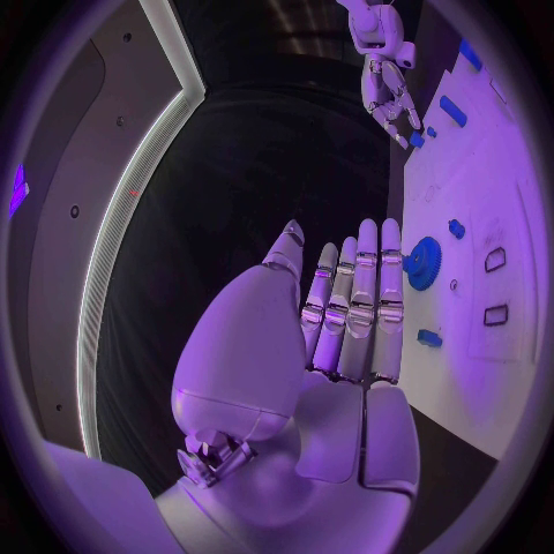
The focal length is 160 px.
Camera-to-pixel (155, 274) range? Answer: The camera is separated from pixel (155, 274) by 71.1 cm.
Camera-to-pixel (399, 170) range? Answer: The camera is separated from pixel (399, 170) by 31.3 cm.
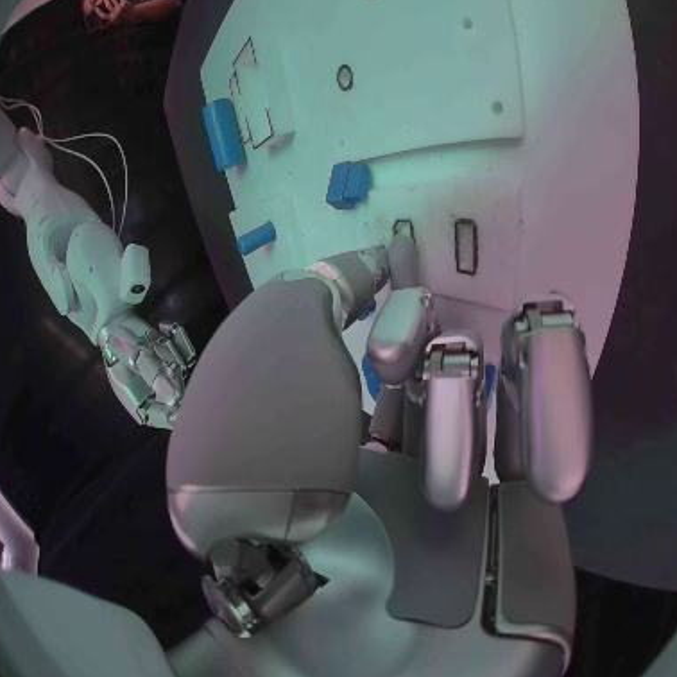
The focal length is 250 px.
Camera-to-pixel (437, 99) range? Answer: The camera is separated from pixel (437, 99) by 8.1 cm.
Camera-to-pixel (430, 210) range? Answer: The camera is separated from pixel (430, 210) by 11.3 cm.
